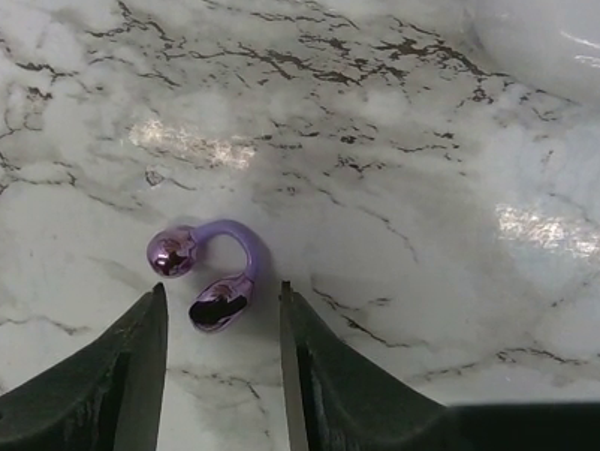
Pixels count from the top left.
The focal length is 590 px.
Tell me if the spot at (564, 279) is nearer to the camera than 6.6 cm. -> Nope.
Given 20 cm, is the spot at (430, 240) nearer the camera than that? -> Yep.
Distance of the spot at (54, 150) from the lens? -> 15.4 cm.
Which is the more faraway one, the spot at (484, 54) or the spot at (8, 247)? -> The spot at (8, 247).
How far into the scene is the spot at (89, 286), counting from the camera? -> 16.8 cm.
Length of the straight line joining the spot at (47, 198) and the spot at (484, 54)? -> 11.8 cm.
